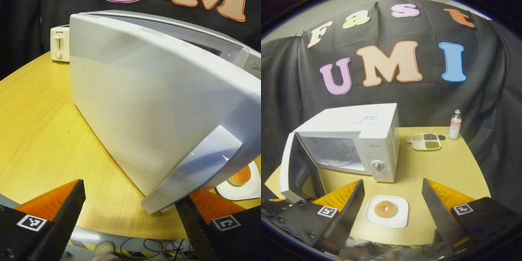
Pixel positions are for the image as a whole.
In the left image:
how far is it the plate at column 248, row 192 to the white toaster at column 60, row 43 78.4 centimeters
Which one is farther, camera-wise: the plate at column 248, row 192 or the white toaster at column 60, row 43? the white toaster
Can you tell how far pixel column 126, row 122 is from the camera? 18.8 centimeters
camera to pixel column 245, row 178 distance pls 26.4 centimeters
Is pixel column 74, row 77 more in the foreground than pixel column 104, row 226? no
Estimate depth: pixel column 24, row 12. 47.2 centimeters
